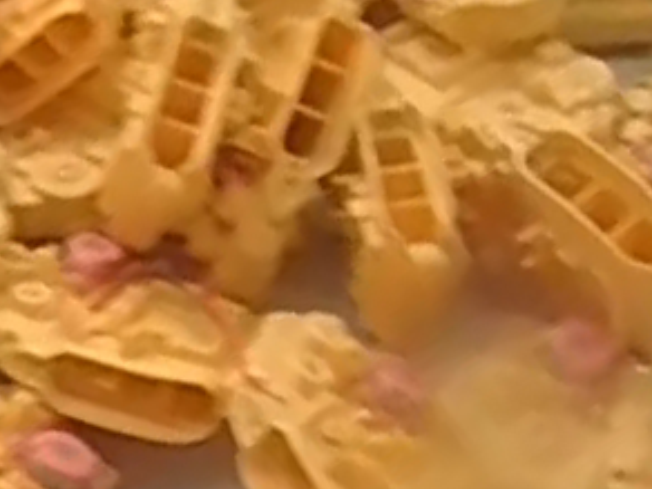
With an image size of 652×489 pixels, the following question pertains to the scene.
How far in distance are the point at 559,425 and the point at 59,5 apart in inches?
8.63

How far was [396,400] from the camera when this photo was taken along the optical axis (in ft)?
1.486

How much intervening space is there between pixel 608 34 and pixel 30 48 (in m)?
0.231

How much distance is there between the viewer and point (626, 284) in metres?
0.446

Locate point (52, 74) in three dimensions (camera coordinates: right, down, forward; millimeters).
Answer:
(-97, -60, 524)

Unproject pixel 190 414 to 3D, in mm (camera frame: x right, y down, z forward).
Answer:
(-41, 51, 455)

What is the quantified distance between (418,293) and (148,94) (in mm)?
105

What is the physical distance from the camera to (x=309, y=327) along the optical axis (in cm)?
46.3

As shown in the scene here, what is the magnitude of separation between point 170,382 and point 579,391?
0.122 m

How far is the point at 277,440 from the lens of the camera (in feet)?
1.379

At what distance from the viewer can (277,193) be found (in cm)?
47.7

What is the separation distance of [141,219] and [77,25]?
3.14 inches

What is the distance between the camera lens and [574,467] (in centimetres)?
44.0

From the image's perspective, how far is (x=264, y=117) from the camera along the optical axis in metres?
0.479

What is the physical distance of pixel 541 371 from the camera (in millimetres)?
459

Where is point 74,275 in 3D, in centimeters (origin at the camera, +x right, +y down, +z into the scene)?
(-8.2, 1.0, 48.3)

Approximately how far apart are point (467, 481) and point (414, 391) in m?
0.031

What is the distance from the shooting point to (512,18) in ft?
1.756
